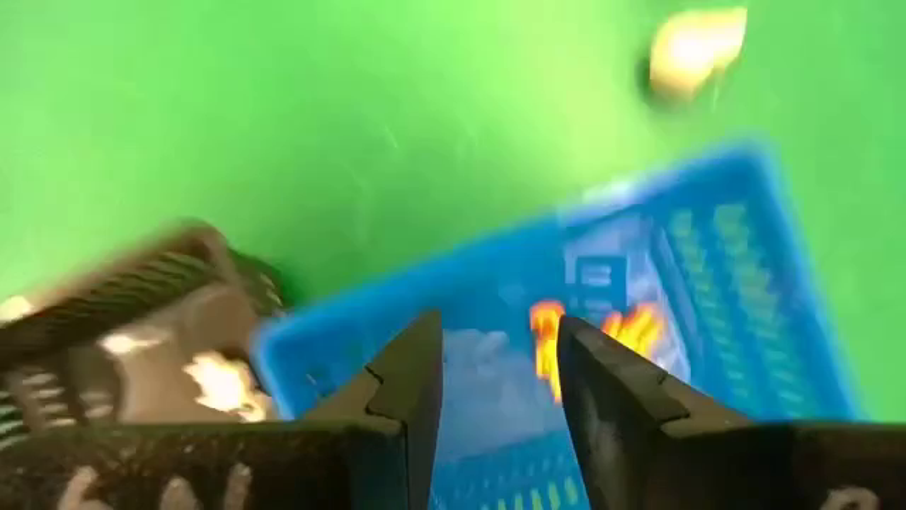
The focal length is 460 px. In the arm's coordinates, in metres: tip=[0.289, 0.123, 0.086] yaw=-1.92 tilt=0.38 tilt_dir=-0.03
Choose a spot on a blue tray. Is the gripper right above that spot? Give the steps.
Blue tray: pixel (674, 242)
Where the gripper would land: (504, 304)
Error right in the picture ≈ 0.060 m
Error up in the picture ≈ 0.023 m
Picture right, in the arm's axes = (cos(yaw), sin(yaw)) = (cos(-1.92), sin(-1.92)) = (-0.342, -0.940)
Picture up, in the arm's axes = (-sin(yaw), cos(yaw)) = (0.940, -0.342)
Move = error right · picture right + error up · picture up = 0.060 · (-0.342, -0.940) + 0.023 · (0.940, -0.342) = (0.001, -0.064) m
Target = tip + move = (0.289, 0.123) + (0.001, -0.064) = (0.290, 0.059) m
Length of the move = √(0.001² + (-0.064)²) = 0.064 m
Lined up (within 0.02 m)? 0.064 ≥ 0.02, so no
